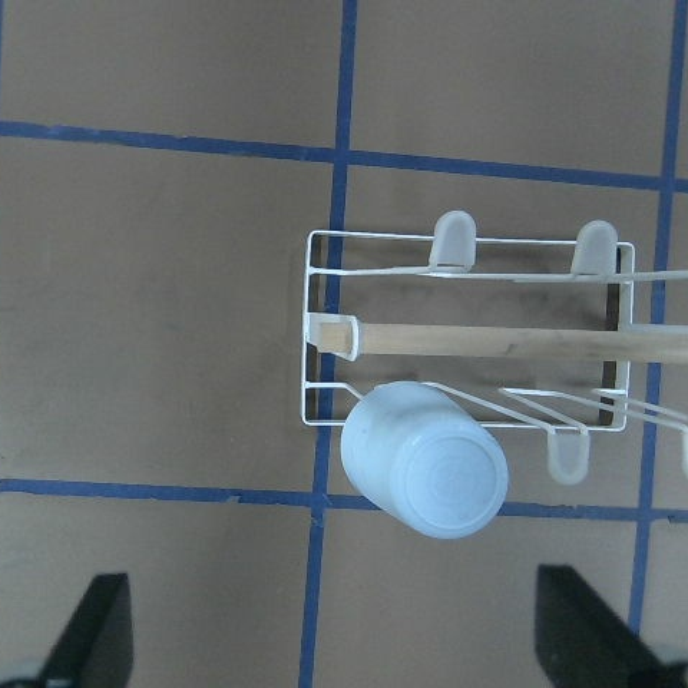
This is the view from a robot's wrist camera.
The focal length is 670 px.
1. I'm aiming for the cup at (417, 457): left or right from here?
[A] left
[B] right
[B] right
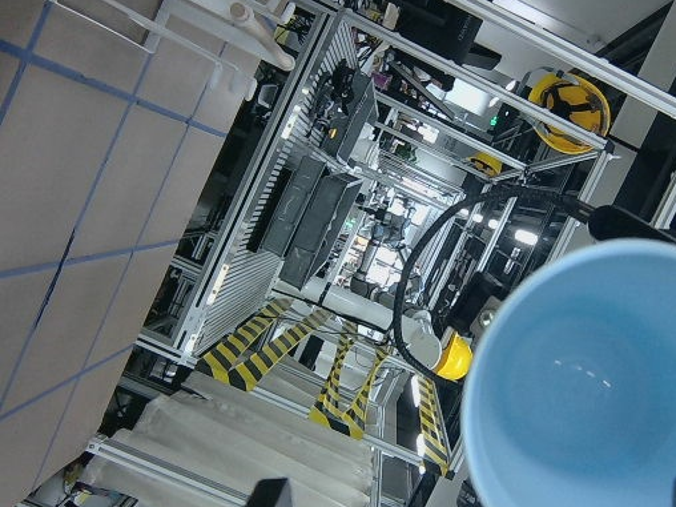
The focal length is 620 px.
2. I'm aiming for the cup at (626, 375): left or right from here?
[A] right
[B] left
[A] right
